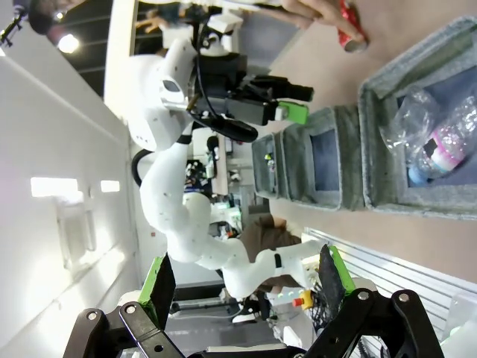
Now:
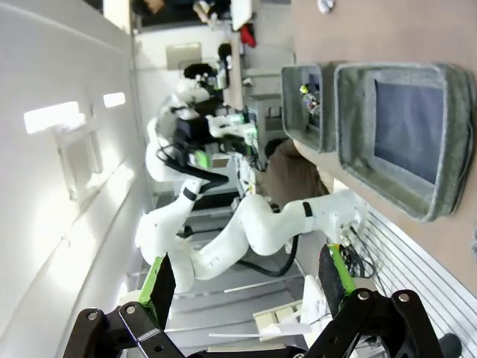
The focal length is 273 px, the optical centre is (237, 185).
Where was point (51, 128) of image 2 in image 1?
[53, 198]
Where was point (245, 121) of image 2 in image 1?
[231, 206]
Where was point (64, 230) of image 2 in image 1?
[56, 294]
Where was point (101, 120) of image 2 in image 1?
[97, 202]
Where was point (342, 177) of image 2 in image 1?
[299, 219]
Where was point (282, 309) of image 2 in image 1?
out of view
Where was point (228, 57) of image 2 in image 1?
[215, 148]
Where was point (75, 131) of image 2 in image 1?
[73, 206]
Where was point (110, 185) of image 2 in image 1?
[102, 265]
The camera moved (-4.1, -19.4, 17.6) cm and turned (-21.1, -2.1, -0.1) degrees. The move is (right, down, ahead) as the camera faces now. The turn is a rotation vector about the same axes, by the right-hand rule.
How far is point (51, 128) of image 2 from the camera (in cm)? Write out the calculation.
Match in image 1: (53, 198)
Lens distortion: too large to triangulate
Estimated depth ≈ 210.1 cm
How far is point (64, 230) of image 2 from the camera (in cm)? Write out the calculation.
Match in image 1: (56, 294)
Lens distortion: too large to triangulate
Estimated depth ≈ 211.0 cm
